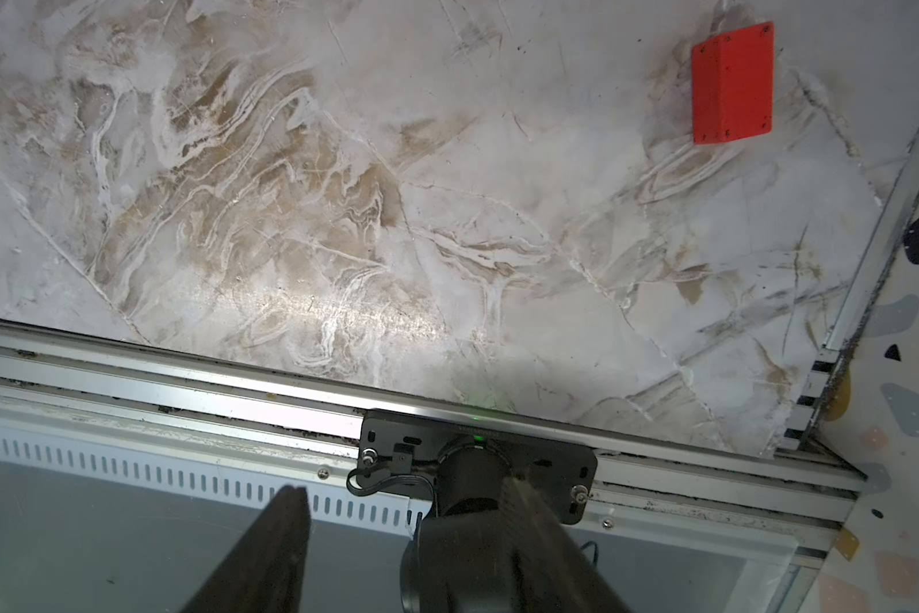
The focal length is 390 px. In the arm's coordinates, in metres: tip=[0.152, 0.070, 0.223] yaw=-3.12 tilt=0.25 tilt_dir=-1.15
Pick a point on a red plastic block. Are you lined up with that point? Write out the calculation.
Red plastic block: at (734, 58)
Where the gripper would land: (435, 284)
Error right in the picture ≈ 0.173 m
Error up in the picture ≈ 0.139 m
Picture right, in the arm's axes = (cos(yaw), sin(yaw)) = (cos(-3.12), sin(-3.12)) = (-1.000, -0.022)
Picture up, in the arm's axes = (-sin(yaw), cos(yaw)) = (0.022, -1.000)
Move = error right * picture right + error up * picture up = 0.173 * (-1.000, -0.022) + 0.139 * (0.022, -1.000) = (-0.170, -0.143) m
New position = tip + move = (0.152, 0.070) + (-0.170, -0.143) = (-0.018, -0.073) m
Distance to move = sqrt((-0.170)^2 + (-0.143)^2) = 0.222 m
Lined up (within 0.02 m)? 0.222 >= 0.02, so no
